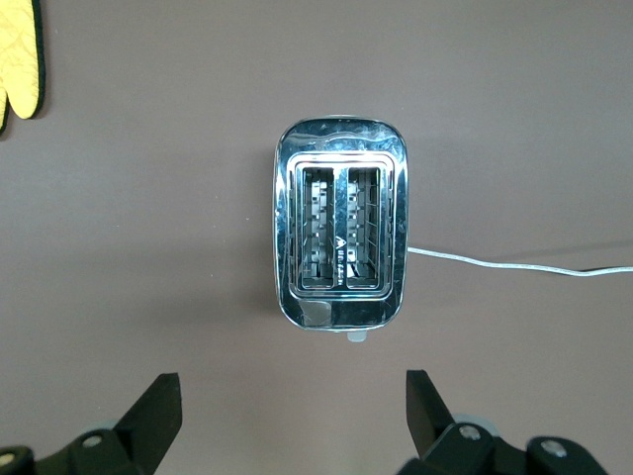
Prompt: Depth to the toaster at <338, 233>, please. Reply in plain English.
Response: Looking through the camera, the toaster at <338, 233> is about 437 mm away.

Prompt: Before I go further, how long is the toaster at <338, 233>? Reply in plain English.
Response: Judging from the image, the toaster at <338, 233> is about 244 mm long.

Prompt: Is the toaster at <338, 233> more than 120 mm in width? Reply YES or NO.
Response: YES

